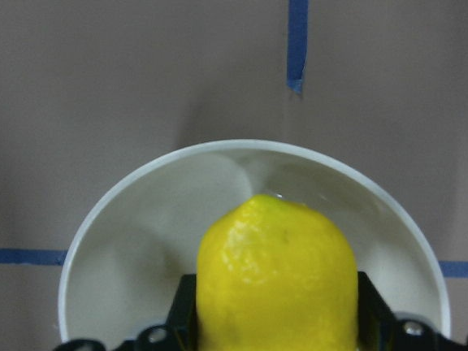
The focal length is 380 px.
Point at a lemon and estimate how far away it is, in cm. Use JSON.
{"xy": [275, 273], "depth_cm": 12.0}
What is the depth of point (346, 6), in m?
0.188
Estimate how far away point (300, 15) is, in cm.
19.0
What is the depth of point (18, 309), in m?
0.235
